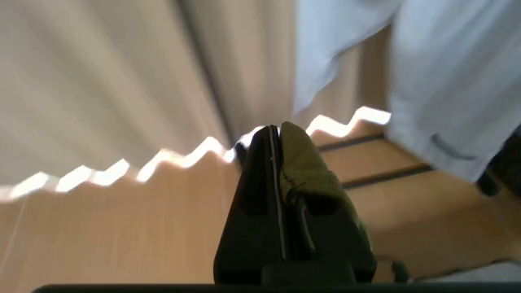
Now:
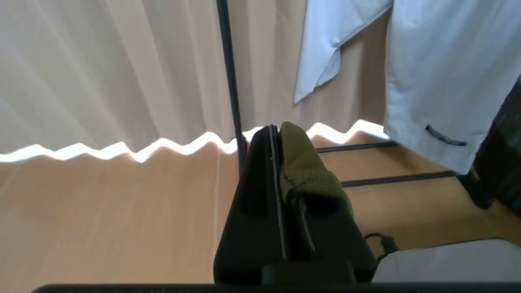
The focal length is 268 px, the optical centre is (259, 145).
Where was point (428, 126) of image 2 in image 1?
[435, 135]
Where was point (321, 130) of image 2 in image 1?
[322, 123]
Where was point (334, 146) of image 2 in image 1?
[336, 140]
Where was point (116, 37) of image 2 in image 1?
[90, 71]
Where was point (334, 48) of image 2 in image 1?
[329, 59]
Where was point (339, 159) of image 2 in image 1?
[341, 157]
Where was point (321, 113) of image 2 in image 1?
[320, 109]
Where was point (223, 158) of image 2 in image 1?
[224, 168]
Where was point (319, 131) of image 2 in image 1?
[320, 124]
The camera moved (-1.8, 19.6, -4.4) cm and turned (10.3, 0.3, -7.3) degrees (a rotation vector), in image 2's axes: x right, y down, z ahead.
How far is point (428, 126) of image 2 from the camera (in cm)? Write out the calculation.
In image 1: (435, 135)
Lens distortion: small
Corrected for the turn = (435, 135) rotated by (-10.3, -0.3, 7.3) degrees = (433, 206)
Disparity in y = 206 - 126 = 80 px
Pixels from centre = 206 - 145 = 61 px
Depth = (focal length * move down - pixels from centre * move ahead) / disparity = (268 * 19.6 - 61 * (-4.4)) / 80 = (5252.8 - (-268.4)) / 80 = 5521.2 / 80 = 69.0 cm
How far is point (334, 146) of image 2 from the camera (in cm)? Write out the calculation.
In image 1: (336, 140)
Lens distortion: small
Corrected for the turn = (336, 140) rotated by (-10.3, -0.3, 7.3) degrees = (333, 198)
Disparity in y = 198 - 146 = 52 px
Pixels from centre = 198 - 145 = 53 px
Depth = (focal length * move down - pixels from centre * move ahead) / disparity = (268 * 19.6 - 53 * (-4.4)) / 52 = (5252.8 - (-233.2)) / 52 = 5486 / 52 = 105.5 cm
